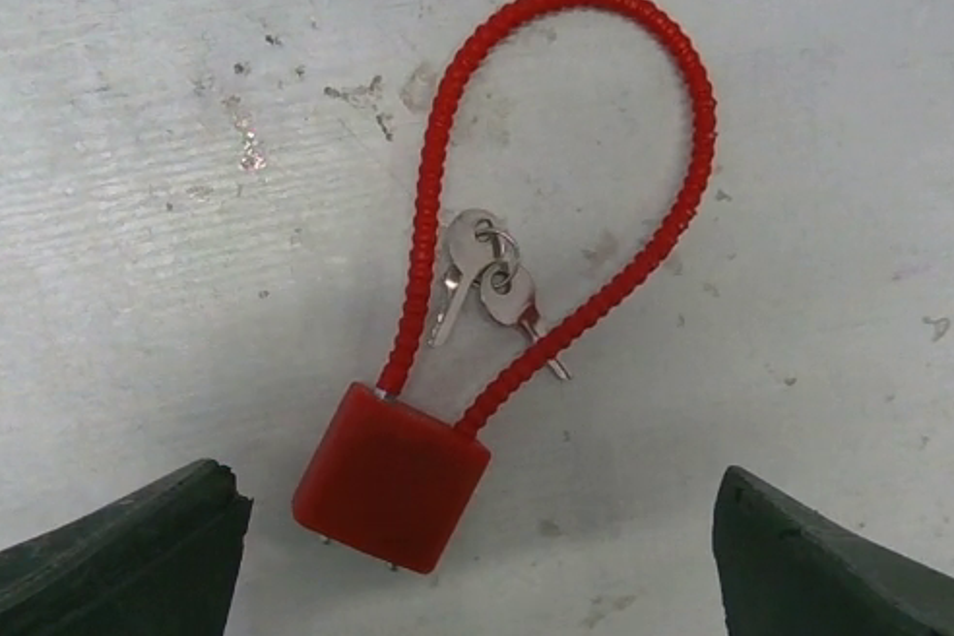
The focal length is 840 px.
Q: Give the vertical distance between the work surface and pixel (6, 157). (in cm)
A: 0.0 centimetres
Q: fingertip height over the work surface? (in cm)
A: 4.8 centimetres
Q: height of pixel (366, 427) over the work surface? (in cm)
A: 1.8 centimetres
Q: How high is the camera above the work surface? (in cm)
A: 19.2 centimetres
